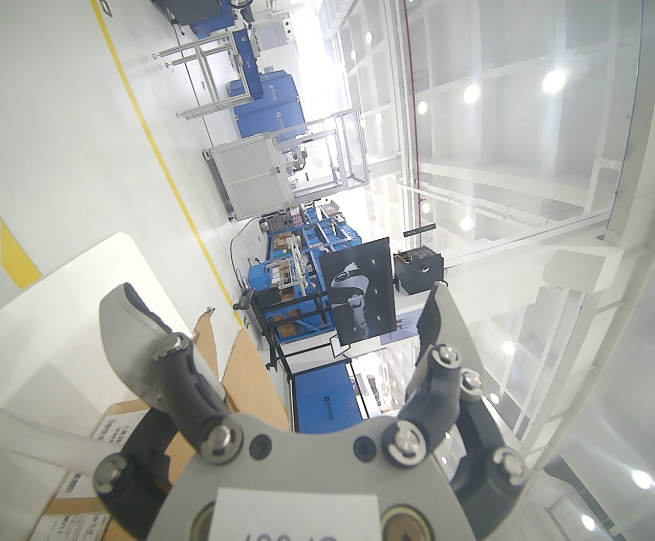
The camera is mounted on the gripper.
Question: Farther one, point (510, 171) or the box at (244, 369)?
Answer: point (510, 171)

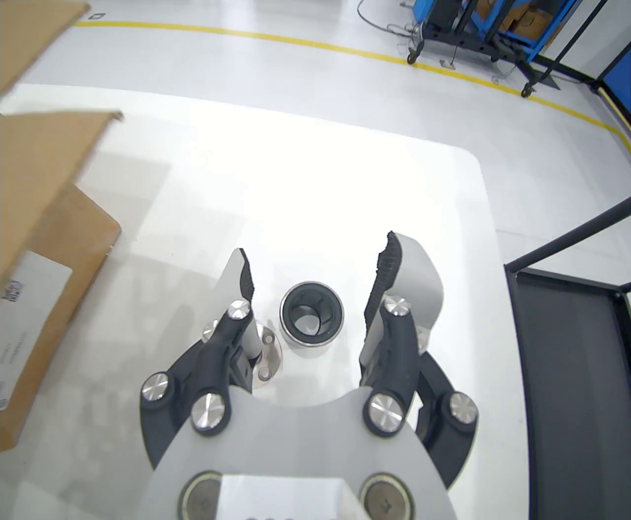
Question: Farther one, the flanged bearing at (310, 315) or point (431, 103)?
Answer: point (431, 103)

